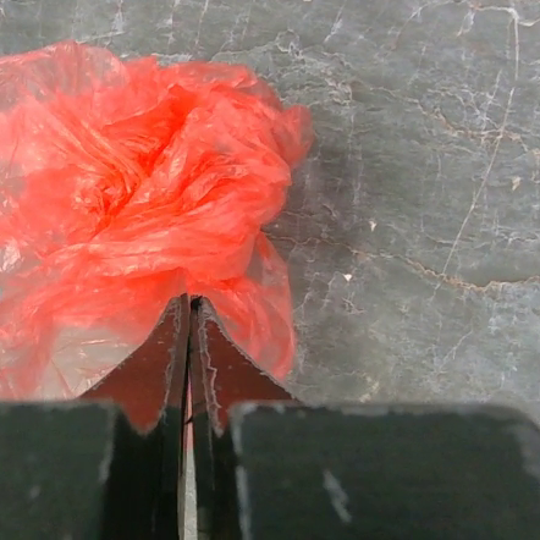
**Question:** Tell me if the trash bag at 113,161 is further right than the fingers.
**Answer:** No.

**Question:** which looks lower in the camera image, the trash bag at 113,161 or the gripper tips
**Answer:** The gripper tips.

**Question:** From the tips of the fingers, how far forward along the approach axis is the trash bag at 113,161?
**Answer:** 4.7 centimeters.

